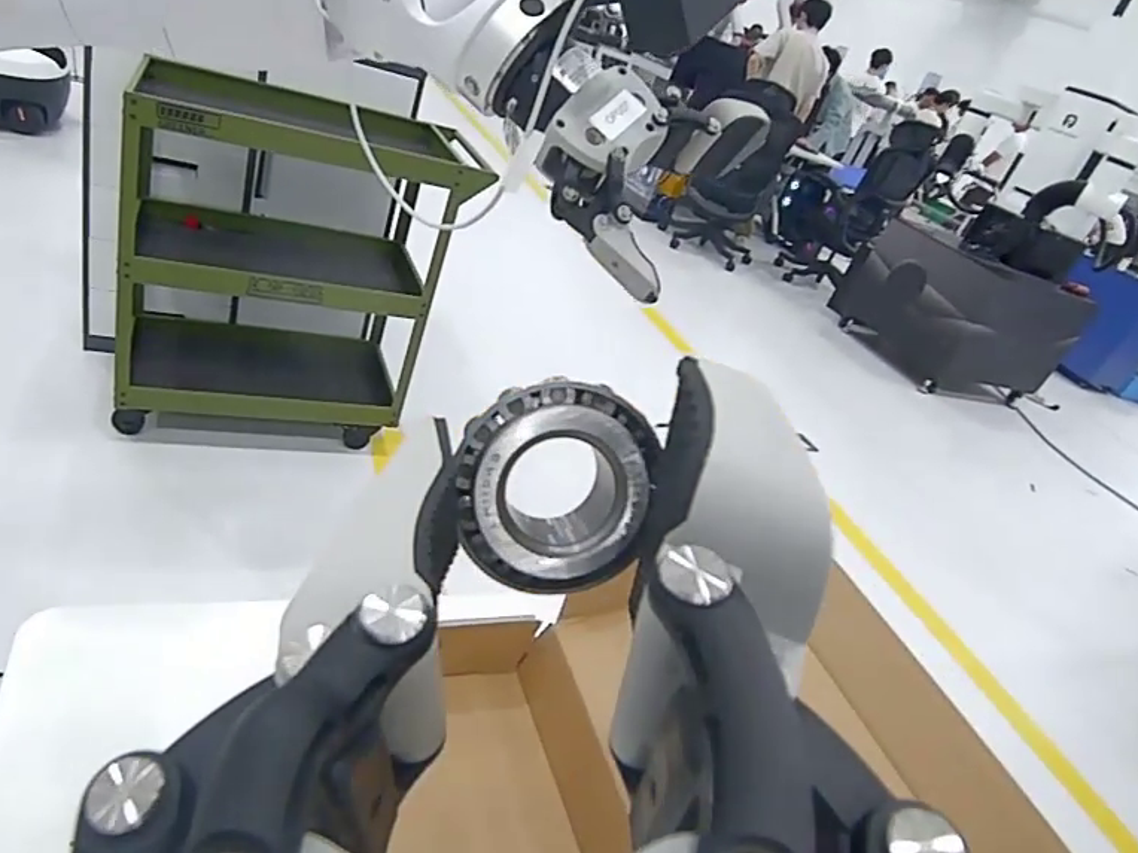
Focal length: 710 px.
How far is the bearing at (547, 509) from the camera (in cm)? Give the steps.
Real size ~ 3.6 cm
Edge pixels: (531, 593), (573, 382)
Size in the image = sqrt((573 - 531)**2 + (593 - 382)**2) = 215 px
Depth = focal length * real size / size in the image = 710 * 3.6 / 215 = 11.9 cm
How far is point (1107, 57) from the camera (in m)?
4.419
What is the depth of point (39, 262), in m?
2.008
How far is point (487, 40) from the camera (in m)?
0.383
